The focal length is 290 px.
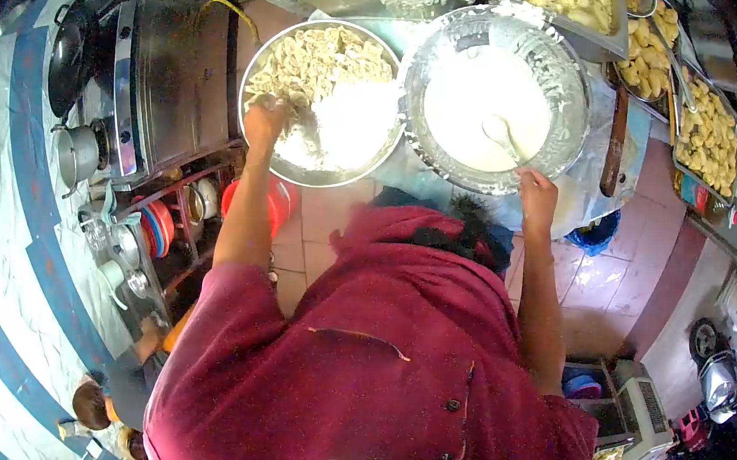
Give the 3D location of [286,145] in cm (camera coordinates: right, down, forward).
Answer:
(-20.0, -21.1, 66.0)

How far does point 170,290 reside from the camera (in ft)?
3.475

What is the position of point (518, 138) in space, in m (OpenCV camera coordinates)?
(0.429, -0.274, 0.712)

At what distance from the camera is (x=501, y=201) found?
25.04 inches

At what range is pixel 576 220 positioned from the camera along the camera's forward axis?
0.569 meters

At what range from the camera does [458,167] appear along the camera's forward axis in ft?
1.790

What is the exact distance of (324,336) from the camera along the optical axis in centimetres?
21.6

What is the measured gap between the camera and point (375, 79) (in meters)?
0.539

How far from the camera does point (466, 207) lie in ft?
2.096

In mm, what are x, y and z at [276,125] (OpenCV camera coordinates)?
(-172, -203, 497)

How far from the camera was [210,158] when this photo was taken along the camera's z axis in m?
1.244

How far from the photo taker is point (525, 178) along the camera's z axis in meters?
0.441
